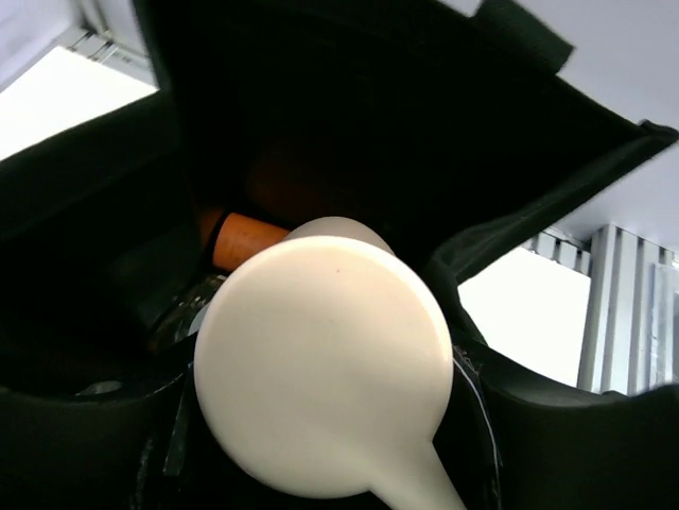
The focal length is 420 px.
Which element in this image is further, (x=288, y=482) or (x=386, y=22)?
(x=386, y=22)

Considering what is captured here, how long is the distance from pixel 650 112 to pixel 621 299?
20.8 centimetres

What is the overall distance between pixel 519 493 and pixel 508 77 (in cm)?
16.0

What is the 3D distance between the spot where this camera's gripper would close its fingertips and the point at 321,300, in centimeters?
7.3

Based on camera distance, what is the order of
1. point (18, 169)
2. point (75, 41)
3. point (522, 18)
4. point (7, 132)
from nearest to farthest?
point (18, 169)
point (522, 18)
point (7, 132)
point (75, 41)

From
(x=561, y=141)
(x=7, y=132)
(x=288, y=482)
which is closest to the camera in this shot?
(x=288, y=482)

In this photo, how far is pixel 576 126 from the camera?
165 millimetres

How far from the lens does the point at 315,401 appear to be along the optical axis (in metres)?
0.075

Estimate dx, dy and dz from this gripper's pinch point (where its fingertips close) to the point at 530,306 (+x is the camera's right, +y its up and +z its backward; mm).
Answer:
(212, -33, -306)

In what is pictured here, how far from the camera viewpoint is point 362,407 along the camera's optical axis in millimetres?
75

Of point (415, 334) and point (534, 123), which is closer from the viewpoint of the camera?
point (415, 334)

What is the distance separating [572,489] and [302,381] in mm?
44

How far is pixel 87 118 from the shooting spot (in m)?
0.478

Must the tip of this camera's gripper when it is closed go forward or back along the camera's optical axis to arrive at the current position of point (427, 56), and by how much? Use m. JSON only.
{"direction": "forward", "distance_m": 0.039}

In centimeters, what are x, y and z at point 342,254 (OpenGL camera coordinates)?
(0.0, 0.1, -7.9)

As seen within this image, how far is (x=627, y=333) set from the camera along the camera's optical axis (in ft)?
1.509

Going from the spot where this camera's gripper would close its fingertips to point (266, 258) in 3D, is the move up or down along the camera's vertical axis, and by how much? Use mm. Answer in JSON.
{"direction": "up", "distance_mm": 19}

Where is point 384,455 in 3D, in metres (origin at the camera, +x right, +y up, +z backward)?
(0.008, -0.036, -0.075)

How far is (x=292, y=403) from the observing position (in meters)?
0.075

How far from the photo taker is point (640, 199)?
1.565 ft

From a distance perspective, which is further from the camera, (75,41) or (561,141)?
(75,41)

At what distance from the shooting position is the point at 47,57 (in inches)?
19.40

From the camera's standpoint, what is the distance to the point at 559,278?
18.79 inches

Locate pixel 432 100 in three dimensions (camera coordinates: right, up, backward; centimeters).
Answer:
(4.6, 8.0, -20.7)

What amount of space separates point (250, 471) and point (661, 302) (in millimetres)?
570

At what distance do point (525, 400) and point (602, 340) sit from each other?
47.2 cm

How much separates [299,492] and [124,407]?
36 millimetres
